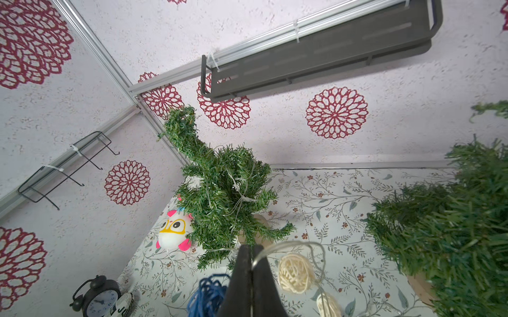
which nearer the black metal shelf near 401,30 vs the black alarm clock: The black metal shelf
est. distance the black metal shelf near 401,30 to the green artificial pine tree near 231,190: 421 millimeters
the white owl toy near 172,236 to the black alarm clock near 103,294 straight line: 234 millimeters
